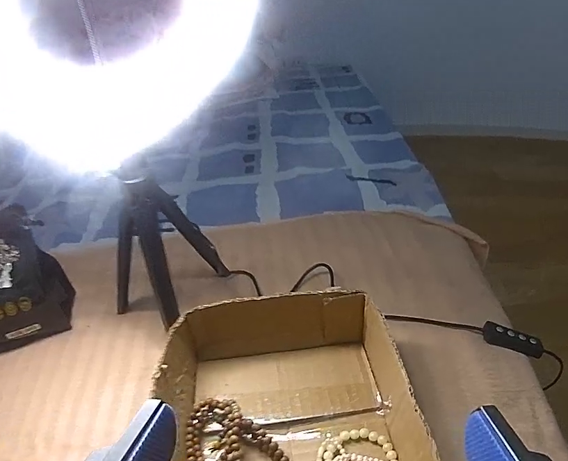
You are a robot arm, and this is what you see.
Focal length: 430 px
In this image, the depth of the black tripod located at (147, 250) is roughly 36.6 cm.
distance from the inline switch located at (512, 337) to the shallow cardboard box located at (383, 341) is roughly 15.5 cm
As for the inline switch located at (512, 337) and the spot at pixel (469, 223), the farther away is the spot at pixel (469, 223).
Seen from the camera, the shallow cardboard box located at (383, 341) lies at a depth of 31.5 cm.
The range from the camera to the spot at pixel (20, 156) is 105.0 cm.
